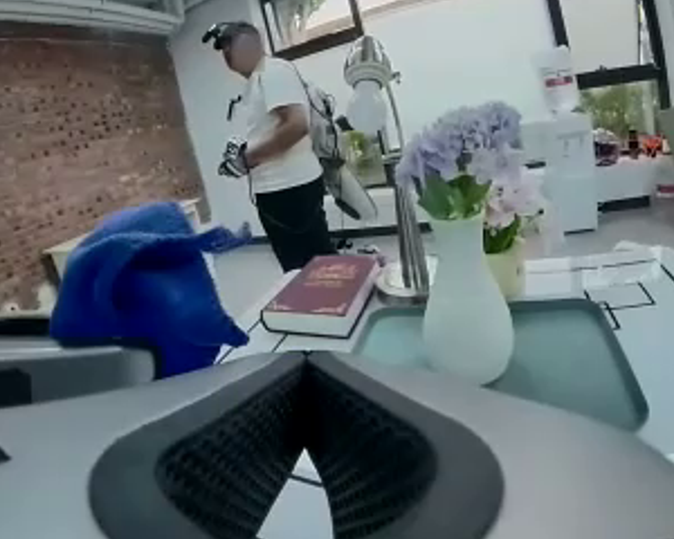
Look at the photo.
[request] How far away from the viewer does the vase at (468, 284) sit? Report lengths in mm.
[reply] Approx. 350 mm
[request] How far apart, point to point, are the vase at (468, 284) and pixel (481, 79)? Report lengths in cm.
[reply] Approx. 284.7 cm
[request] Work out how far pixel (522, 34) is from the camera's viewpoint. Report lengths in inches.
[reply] Approx. 85.4 in
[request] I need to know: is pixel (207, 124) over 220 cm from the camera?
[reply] Yep
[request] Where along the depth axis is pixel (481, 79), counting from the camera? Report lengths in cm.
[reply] Approx. 245.1 cm
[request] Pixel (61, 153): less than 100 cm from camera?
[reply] Nope
